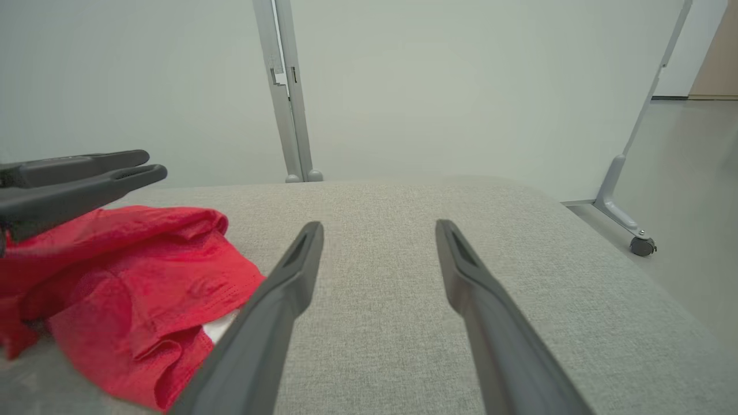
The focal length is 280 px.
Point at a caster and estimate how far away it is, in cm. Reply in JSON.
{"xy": [642, 247], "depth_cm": 84.0}
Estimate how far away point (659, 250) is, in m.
0.87
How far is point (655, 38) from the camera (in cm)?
66.0
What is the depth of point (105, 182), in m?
0.16
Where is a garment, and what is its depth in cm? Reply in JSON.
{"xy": [145, 260], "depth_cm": 22.1}
